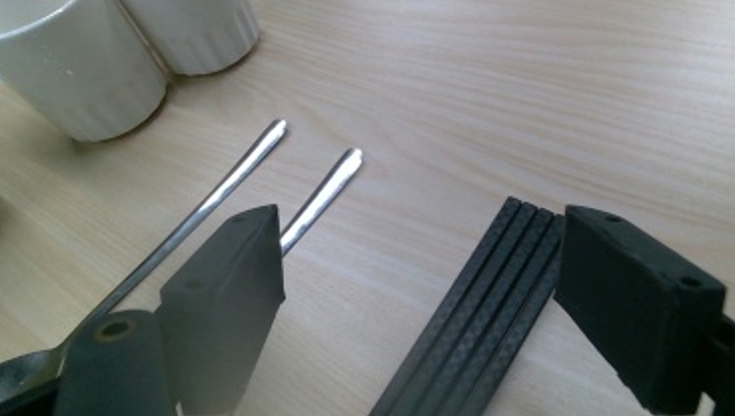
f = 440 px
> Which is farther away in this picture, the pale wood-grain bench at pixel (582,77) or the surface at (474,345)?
the pale wood-grain bench at pixel (582,77)
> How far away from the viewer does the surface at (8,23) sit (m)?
0.215 metres
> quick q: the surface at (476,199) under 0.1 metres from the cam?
no
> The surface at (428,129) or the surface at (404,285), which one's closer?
the surface at (404,285)
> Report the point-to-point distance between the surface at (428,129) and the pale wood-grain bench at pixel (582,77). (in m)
0.080 metres
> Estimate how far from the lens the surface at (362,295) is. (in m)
0.165 metres
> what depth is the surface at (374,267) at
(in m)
0.170 metres
